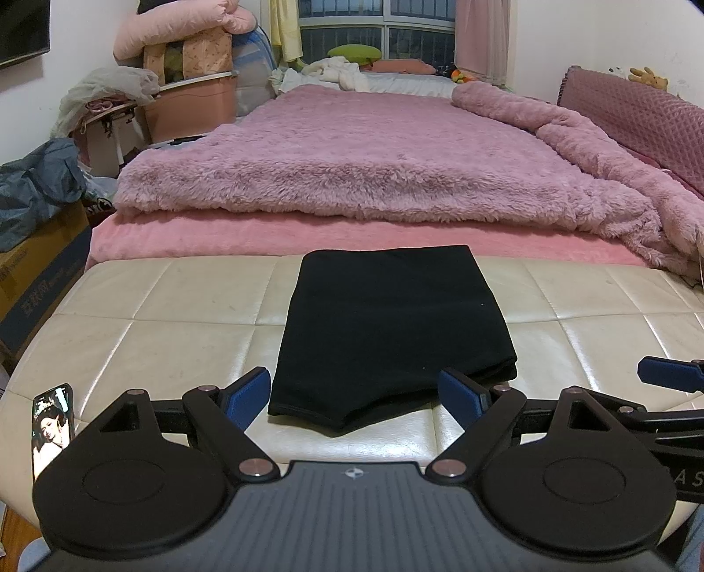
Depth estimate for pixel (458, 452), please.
6.4 centimetres.
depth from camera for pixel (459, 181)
52.1 centimetres.
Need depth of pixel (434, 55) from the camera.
220.9 centimetres.
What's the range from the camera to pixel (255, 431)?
27.5 centimetres.
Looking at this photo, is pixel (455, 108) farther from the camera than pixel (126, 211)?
Yes.
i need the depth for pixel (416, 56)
223.4 centimetres.
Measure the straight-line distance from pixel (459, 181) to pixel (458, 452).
53.6 centimetres.
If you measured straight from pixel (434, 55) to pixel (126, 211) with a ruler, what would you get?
277.1 centimetres.
